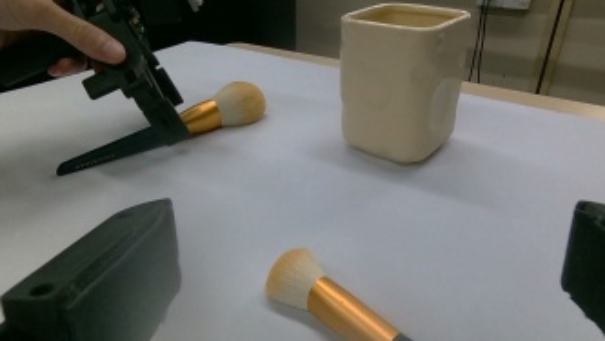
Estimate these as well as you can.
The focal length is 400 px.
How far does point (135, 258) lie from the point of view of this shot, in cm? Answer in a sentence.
Relative to the camera, point (135, 258) sits at a depth of 7 cm.

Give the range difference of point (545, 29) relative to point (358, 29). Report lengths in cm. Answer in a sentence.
The difference in camera distance, point (545, 29) minus point (358, 29), is 98 cm.

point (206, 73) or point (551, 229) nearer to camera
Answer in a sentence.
When point (206, 73) and point (551, 229) are compared by distance to the camera, the closer is point (551, 229).

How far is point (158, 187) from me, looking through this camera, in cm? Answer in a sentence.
The estimated depth of point (158, 187) from the camera is 32 cm.

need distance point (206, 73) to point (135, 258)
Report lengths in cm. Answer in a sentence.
The estimated distance from point (135, 258) to point (206, 73) is 51 cm.

